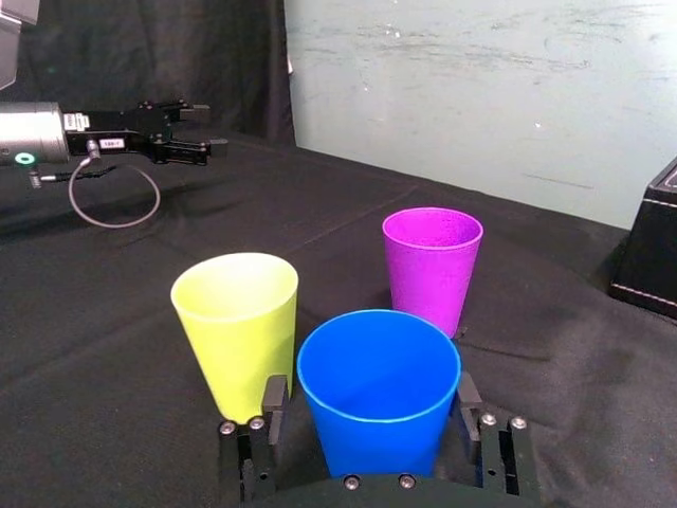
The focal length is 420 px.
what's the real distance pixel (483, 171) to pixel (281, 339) 70.5 cm
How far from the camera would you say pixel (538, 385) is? 25.5 cm
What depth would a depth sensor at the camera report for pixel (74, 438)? 22.7 cm
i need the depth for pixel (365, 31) 88.5 cm
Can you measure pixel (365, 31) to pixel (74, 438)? 90.5 cm
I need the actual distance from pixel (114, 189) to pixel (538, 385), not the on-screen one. 56.5 cm
